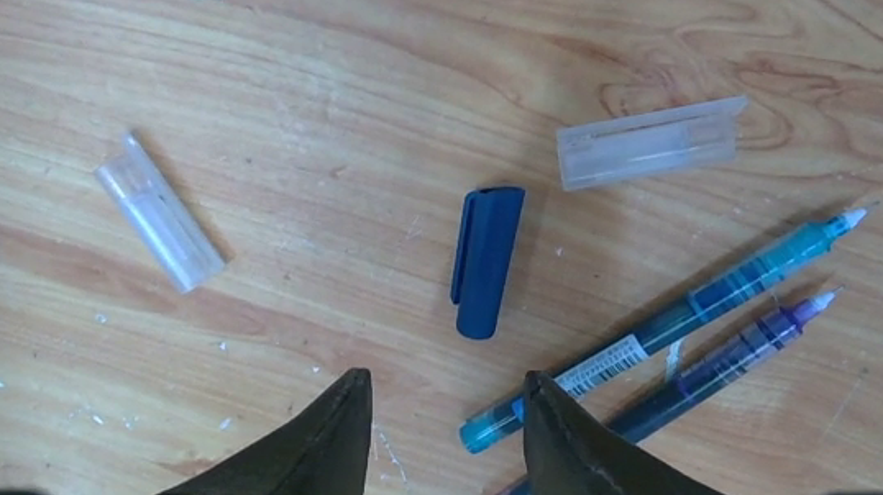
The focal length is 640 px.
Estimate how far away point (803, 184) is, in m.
0.155
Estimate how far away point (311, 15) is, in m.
0.152
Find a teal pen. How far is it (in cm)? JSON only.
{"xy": [811, 240], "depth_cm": 15.3}
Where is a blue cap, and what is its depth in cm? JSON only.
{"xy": [491, 210], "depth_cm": 15.7}
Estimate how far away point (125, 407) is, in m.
0.210
